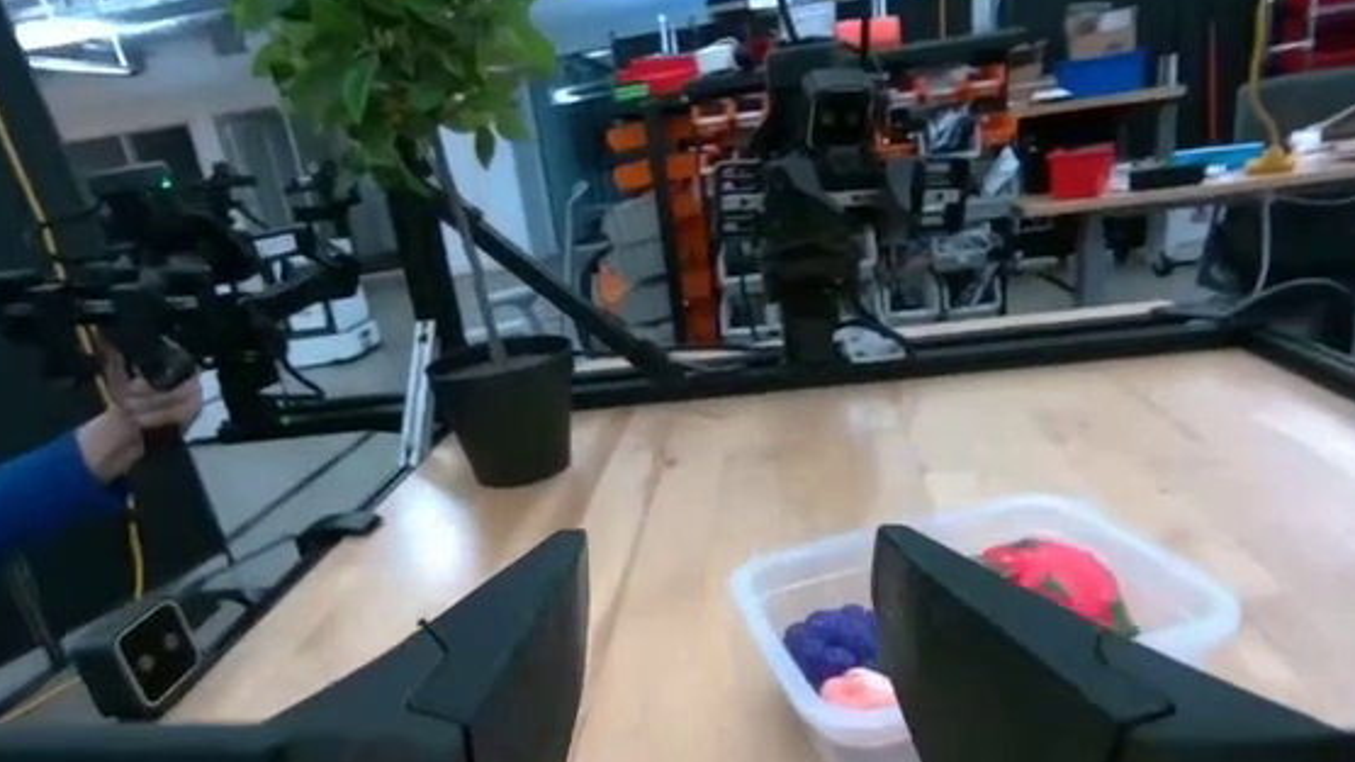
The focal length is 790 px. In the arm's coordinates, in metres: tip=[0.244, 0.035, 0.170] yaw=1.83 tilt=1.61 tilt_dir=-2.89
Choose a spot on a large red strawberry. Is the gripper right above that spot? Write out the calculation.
Large red strawberry: pixel (1047, 566)
Where the gripper would land: below the image
Offset right in the image ~ 0.136 m
Offset up in the image ~ 0.195 m
Image right, in the arm's axes = (cos(yaw), sin(yaw)) = (cos(1.83), sin(1.83)) = (-0.256, 0.967)
Image up, in the arm's axes = (-sin(yaw), cos(yaw)) = (-0.967, -0.256)
Move = offset right * image right + offset up * image up = 0.136 * (-0.256, 0.967) + 0.195 * (-0.967, -0.256) = (-0.223, 0.082) m
New position = tip + move = (0.244, 0.035) + (-0.223, 0.082) = (0.021, 0.117) m
Length of the move = sqrt((-0.223)**2 + 0.082**2) = 0.238 m
Lined up (within 0.02 m)? 0.238 >= 0.02, so no
